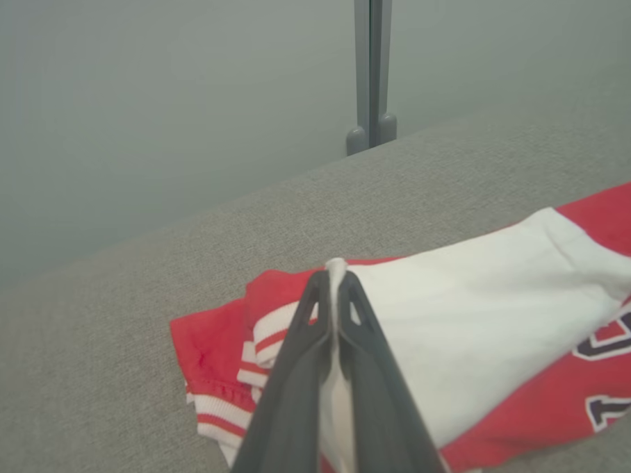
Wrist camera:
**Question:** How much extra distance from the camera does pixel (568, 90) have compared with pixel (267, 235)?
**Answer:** Pixel (568, 90) sits 13.9 cm further back.

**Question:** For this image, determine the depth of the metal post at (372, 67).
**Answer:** Close to 57.1 cm.

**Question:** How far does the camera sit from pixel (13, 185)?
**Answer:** 41.8 cm, roughly.

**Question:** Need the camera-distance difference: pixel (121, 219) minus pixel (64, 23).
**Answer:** Around 13.7 cm deeper.

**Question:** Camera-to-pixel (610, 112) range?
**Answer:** About 32.5 cm from the camera.

